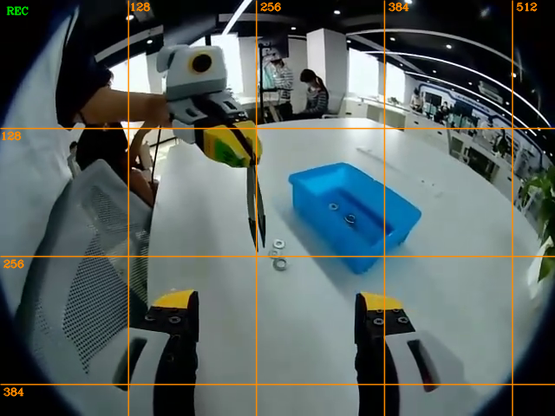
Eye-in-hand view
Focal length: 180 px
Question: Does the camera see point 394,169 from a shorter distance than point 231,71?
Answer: Yep

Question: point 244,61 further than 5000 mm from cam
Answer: Nope

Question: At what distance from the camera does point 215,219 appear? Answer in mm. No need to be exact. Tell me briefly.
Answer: From where the picture was taken, point 215,219 is about 280 mm away.

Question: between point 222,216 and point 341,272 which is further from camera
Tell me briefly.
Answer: Ranking point 222,216 and point 341,272 by depth, the farther comes out as point 222,216.

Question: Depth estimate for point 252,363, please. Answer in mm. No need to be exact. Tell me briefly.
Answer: The z-distance from the camera to point 252,363 is 122 mm.

